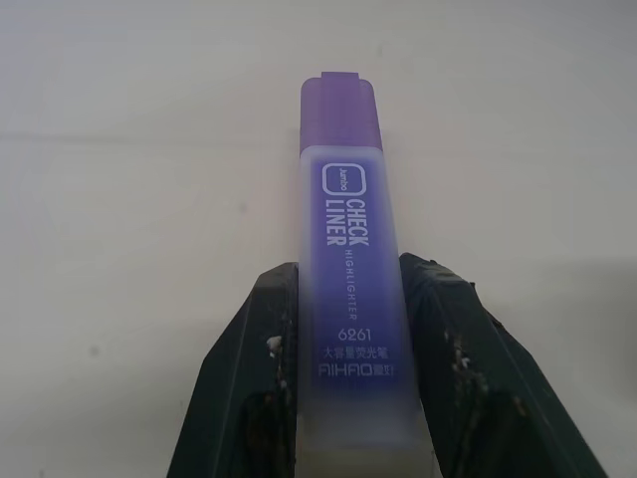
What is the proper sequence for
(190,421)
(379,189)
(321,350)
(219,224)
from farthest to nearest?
1. (219,224)
2. (379,189)
3. (321,350)
4. (190,421)

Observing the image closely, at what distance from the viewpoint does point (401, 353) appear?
78 millimetres

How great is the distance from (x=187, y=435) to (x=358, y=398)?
0.105 feet

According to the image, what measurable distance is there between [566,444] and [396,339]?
0.033 m

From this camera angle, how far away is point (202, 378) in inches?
2.42

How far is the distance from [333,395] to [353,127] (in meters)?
0.075

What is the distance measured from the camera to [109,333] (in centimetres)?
10.5

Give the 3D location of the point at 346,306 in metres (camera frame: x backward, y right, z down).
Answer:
(-0.082, 0.006, 0.013)

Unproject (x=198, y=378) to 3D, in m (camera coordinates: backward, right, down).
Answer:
(-0.061, -0.019, 0.021)

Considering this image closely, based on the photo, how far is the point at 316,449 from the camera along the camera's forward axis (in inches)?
2.82

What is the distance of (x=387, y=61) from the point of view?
213 millimetres

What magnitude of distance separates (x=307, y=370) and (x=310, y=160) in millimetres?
57

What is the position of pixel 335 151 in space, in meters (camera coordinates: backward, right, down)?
(-0.109, 0.005, -0.025)

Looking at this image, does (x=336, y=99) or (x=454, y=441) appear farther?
(x=336, y=99)

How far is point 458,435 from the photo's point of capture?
2.47 inches

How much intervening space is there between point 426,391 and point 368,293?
22mm

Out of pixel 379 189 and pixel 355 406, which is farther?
pixel 379 189

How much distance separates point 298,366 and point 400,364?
2.0 cm

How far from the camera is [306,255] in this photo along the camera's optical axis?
91 millimetres

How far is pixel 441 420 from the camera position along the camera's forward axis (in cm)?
6.8

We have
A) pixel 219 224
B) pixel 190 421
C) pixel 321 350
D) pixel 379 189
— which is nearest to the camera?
pixel 190 421

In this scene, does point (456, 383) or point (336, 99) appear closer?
point (456, 383)

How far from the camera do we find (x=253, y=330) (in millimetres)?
67
